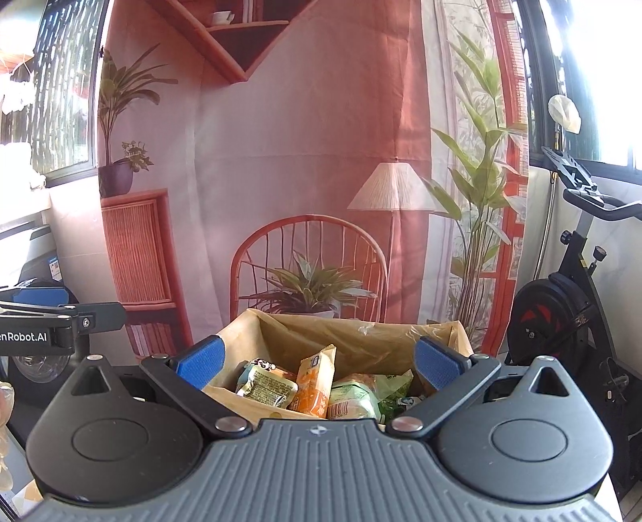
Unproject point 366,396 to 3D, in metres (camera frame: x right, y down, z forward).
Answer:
(0.054, 0.147, 0.311)

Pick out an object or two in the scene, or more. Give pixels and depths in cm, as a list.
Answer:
- orange packet (315, 382): 32.1 cm
- brown paper-lined box (361, 341): 39.0 cm

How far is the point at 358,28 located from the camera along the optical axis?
21.96 inches

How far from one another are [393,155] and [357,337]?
0.477 meters

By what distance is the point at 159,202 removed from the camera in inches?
24.24

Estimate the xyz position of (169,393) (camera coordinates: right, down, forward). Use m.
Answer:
(-0.039, 0.033, 0.065)

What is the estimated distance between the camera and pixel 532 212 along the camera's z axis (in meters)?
1.116

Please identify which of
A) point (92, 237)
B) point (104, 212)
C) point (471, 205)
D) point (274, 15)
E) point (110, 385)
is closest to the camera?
point (110, 385)

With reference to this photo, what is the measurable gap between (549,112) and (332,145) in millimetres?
1300

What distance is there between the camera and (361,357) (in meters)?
0.396

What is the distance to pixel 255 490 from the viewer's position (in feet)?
0.127

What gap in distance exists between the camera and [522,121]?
2.249 ft

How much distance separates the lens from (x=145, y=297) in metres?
0.677

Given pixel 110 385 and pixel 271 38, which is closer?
pixel 110 385

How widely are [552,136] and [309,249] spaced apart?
138.2 cm

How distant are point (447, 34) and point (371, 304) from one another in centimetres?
79.9

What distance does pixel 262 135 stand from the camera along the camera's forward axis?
619 mm

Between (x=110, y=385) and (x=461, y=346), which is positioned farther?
(x=461, y=346)
